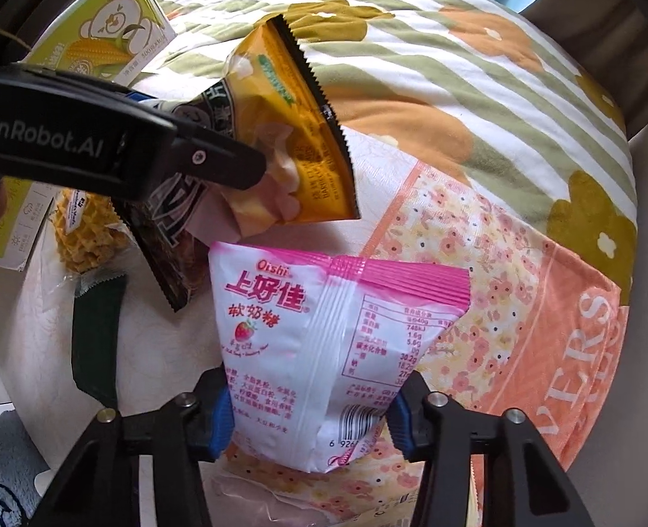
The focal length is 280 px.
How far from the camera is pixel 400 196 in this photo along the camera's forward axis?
158 millimetres

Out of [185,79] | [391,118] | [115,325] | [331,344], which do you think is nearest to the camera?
[331,344]

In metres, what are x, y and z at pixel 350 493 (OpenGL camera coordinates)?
(0.016, -0.123, -0.113)

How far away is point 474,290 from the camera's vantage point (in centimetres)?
13.7

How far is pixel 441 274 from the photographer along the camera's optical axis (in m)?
0.089

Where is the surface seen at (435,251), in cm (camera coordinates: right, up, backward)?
(6.2, 0.7, -14.6)

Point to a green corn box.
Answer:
[98,37]

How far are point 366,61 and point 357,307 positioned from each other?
0.450 m

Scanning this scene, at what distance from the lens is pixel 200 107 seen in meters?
0.078

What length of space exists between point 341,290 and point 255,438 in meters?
0.063

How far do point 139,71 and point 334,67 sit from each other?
0.947 ft

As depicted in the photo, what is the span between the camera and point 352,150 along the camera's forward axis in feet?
0.550

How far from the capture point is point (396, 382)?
8.2 cm

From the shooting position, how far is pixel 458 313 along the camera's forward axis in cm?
8.4

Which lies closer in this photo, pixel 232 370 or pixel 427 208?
pixel 232 370

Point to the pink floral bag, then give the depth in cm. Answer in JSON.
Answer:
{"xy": [512, 306], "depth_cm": 13.2}

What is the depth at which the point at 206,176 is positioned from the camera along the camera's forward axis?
80 mm

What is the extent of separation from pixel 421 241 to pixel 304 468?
0.408 feet

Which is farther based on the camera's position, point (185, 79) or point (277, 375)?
point (185, 79)
